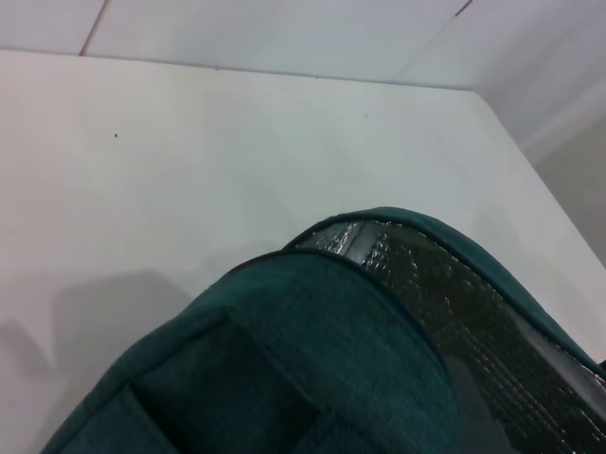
Between the point at (396, 61) and the point at (32, 130), the one closer to the camera is the point at (32, 130).
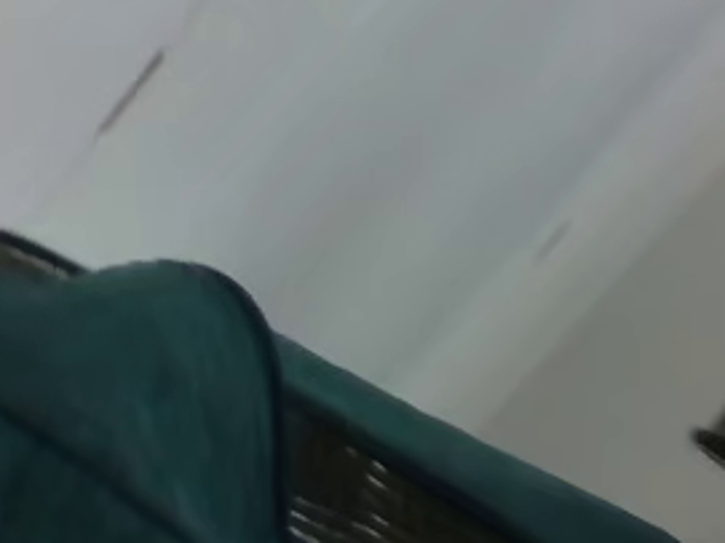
Between the point at (576, 153) and the point at (579, 271), the one closer to the camera is the point at (576, 153).
